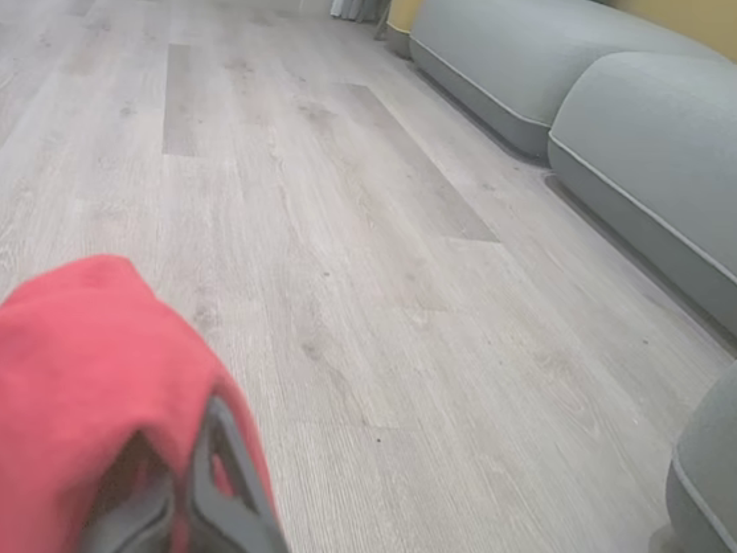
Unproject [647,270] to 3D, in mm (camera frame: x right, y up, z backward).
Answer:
(581, 8, -1579)

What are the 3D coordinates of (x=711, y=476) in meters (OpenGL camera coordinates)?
(0.336, -0.203, -0.727)

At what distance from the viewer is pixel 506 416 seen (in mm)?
990

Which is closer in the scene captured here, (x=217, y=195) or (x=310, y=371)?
(x=310, y=371)

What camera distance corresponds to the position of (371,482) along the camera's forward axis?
2.603 feet

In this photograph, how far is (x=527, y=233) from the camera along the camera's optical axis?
1629mm

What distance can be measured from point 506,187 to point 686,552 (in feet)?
4.056

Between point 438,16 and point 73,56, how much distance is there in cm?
141.3

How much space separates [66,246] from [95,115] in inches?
30.33

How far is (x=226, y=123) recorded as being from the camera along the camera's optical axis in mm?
1875

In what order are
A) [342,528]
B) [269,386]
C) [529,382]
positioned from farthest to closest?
[529,382]
[269,386]
[342,528]

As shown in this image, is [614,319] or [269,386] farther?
[614,319]

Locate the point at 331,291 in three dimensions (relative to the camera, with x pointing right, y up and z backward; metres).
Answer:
(-0.070, -0.026, -1.178)

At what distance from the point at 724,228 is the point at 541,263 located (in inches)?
12.30

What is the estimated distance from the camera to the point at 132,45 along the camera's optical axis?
2.482 metres

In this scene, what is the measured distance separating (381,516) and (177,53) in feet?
7.320

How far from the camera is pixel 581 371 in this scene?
1148 millimetres

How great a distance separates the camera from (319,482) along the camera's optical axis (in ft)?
2.532

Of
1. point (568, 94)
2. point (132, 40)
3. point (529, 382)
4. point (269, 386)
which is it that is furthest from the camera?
point (132, 40)

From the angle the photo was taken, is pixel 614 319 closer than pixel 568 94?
Yes

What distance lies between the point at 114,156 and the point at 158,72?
2.798ft

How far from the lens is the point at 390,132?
2117 millimetres

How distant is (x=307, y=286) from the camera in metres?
1.174
